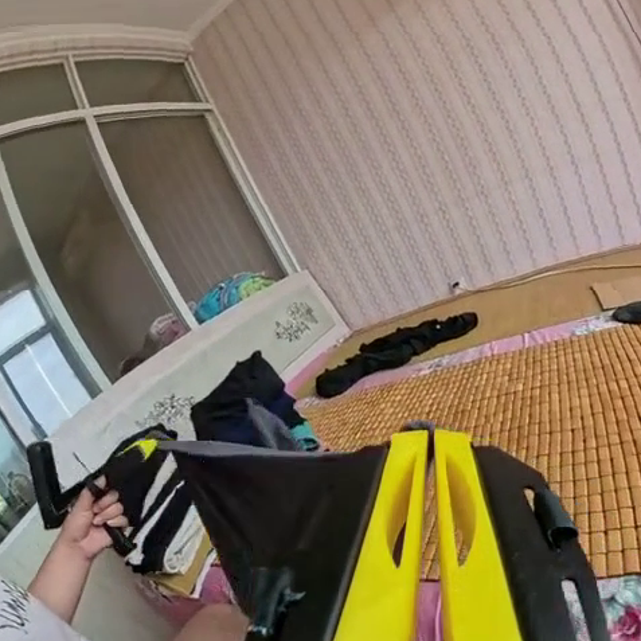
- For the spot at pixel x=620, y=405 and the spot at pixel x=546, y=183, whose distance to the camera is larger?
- the spot at pixel x=546, y=183
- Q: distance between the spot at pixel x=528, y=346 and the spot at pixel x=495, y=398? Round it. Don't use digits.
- thirty centimetres
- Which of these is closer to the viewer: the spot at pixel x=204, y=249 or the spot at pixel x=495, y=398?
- the spot at pixel x=495, y=398
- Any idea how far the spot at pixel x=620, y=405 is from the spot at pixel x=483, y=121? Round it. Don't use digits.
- one hundred sixty-eight centimetres
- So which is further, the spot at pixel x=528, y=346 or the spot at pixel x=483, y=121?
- the spot at pixel x=483, y=121
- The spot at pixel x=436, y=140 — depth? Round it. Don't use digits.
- one hundred eighty-eight centimetres
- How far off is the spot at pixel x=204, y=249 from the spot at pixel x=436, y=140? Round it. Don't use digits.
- one hundred sixty-eight centimetres
